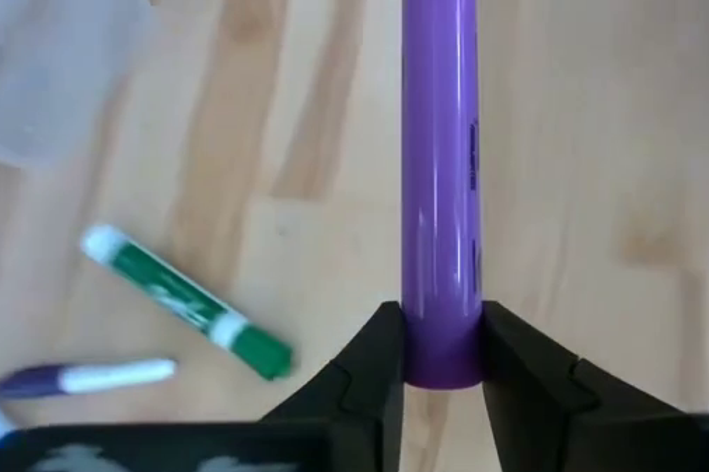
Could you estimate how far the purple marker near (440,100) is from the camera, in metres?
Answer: 0.099 metres.
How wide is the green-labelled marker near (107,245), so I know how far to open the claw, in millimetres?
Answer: 15 millimetres.
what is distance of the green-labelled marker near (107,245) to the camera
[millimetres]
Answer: 220 millimetres.
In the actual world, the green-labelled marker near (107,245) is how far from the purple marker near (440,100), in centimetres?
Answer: 19.7 centimetres.
